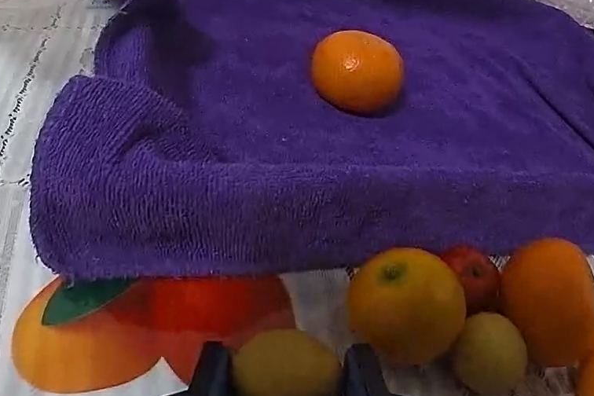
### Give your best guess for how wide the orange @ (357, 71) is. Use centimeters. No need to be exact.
4

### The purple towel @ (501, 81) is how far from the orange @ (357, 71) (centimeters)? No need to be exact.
13

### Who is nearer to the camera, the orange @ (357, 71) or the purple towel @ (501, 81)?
orange

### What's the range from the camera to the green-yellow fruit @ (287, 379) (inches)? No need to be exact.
4

